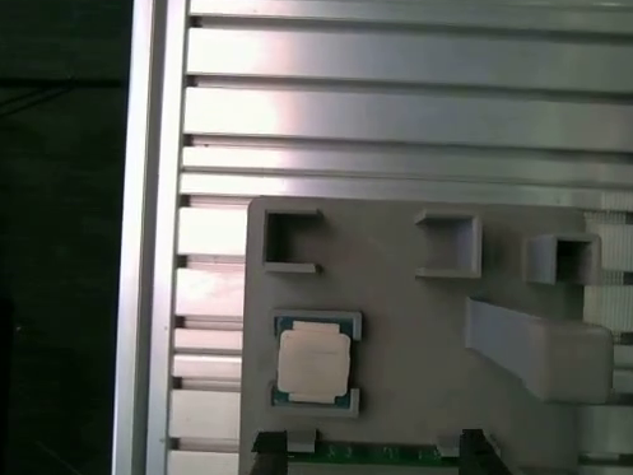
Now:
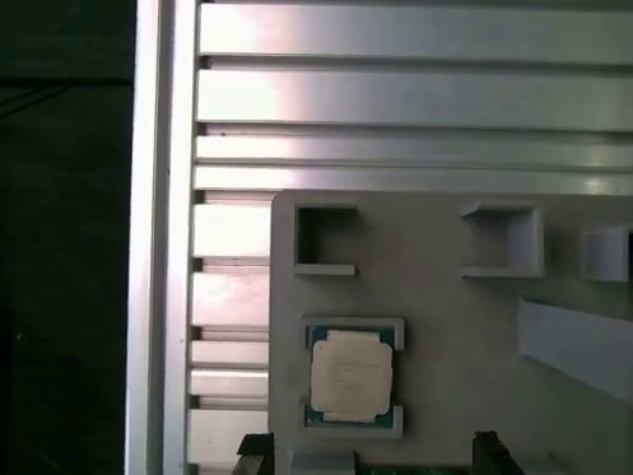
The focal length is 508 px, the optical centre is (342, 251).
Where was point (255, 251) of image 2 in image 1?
[233, 250]
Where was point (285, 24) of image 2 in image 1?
[266, 48]
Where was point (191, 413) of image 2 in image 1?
[173, 393]
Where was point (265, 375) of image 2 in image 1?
[239, 360]
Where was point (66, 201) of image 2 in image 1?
[67, 198]
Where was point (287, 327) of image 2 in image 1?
[258, 318]
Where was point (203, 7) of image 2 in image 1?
[191, 31]
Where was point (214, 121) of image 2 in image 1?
[199, 133]
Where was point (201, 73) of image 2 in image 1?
[189, 90]
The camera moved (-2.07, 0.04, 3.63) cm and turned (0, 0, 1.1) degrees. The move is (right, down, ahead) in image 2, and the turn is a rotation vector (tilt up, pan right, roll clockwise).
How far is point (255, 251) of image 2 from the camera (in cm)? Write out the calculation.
Match in image 1: (233, 250)
Lens distortion: small
Without the rotation = (233, 250) rotated by (0, 0, -1.1) degrees = (233, 252)
Disparity in x = 233 - 255 = -22 px
Pixels from centre = 233 - 342 = -109 px
Depth = (focal length · move right - pixels from centre · move ahead) / disparity = (508 · (-2.07) - (-109) · 3.63) / (-22) = (-1051.56 - (-395.67)) / (-22) = -655.89 / (-22) = 29.8 cm
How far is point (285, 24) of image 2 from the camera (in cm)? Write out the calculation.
Match in image 1: (266, 48)
Lens distortion: small
Without the rotation = (266, 48) rotated by (0, 0, -1.1) degrees = (262, 49)
Disparity in y = 49 - 24 = 25 px
Pixels from centre = 49 - 251 = -202 px
Depth = (focal length · move down - pixels from centre · move ahead) / disparity = (508 · 0.04 - (-202) · 3.63) / 25 = (20.32 - (-733.26)) / 25 = 753.58 / 25 = 30.1 cm
